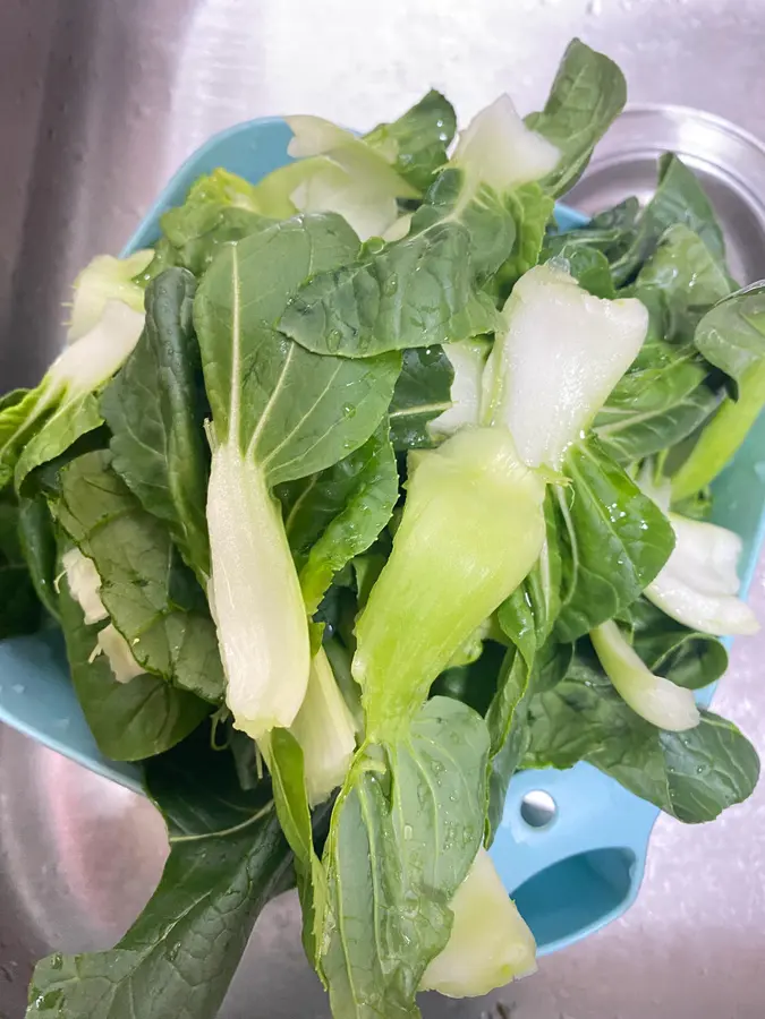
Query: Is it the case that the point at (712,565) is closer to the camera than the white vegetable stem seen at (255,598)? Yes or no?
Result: No.
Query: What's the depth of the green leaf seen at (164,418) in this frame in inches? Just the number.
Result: 17.3
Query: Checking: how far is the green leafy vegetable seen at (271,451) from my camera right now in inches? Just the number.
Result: 16.6
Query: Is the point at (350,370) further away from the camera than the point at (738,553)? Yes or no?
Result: No.
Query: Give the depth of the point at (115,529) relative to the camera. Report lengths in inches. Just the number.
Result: 18.2
